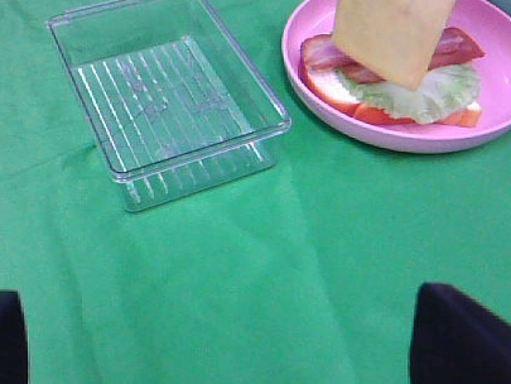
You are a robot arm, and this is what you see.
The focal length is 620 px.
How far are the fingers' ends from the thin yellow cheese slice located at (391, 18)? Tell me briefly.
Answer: Around 361 millimeters, I'd say.
